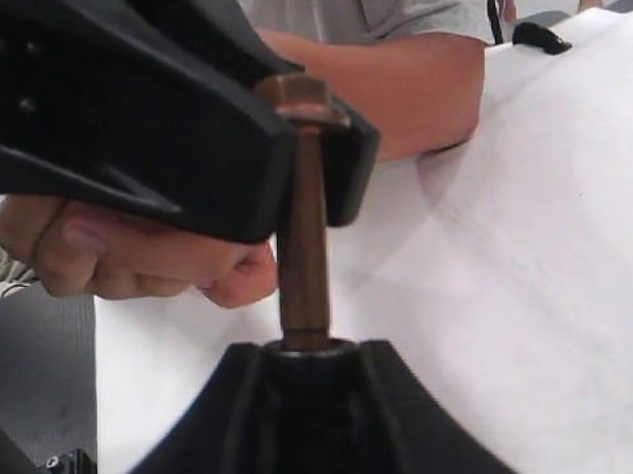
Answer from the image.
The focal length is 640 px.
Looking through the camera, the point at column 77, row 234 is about 17 centimeters away.
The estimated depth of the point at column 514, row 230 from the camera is 46 centimeters.
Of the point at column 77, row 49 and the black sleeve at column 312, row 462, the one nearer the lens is the black sleeve at column 312, row 462.
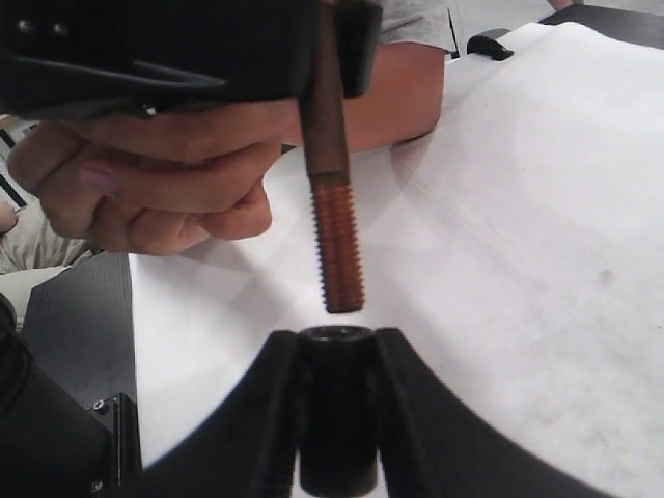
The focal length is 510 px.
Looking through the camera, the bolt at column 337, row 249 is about 11 centimeters away.
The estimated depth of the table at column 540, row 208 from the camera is 41 centimeters.
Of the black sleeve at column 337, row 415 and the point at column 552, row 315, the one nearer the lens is the black sleeve at column 337, row 415.
